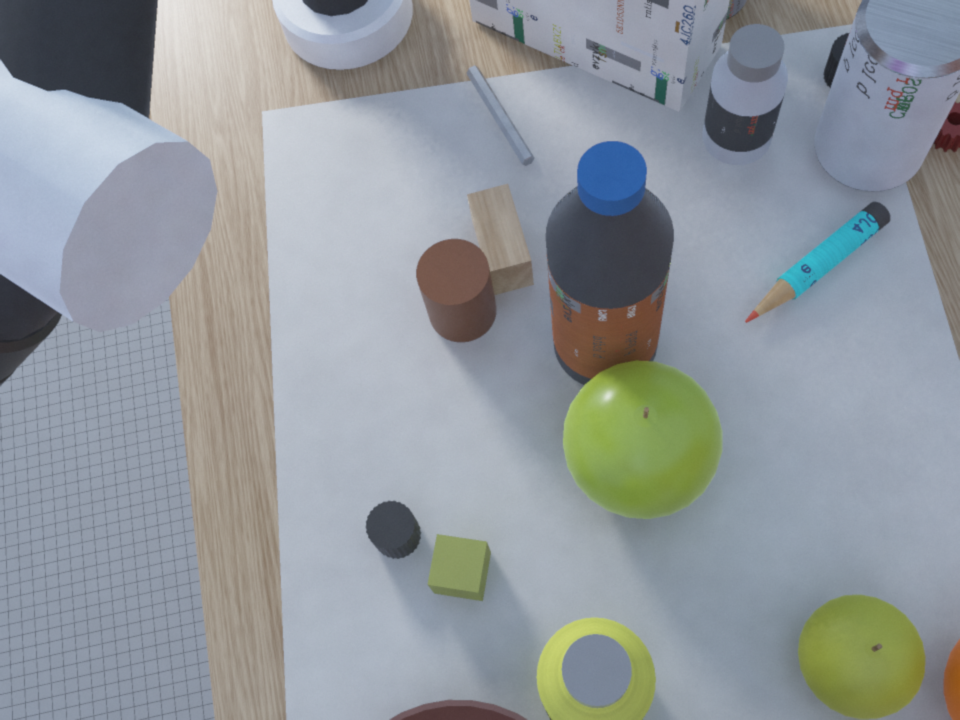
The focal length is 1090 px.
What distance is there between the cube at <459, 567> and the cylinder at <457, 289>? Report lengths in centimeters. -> around 15.2 centimetres
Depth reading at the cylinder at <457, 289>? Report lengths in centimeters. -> around 60.9 centimetres
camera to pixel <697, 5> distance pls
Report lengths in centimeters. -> around 61.3 centimetres
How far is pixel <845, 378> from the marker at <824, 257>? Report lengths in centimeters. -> around 7.2 centimetres
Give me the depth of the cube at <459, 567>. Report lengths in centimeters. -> around 57.8 centimetres
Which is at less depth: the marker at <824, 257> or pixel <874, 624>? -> pixel <874, 624>
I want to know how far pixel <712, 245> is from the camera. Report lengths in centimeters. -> around 66.4 centimetres
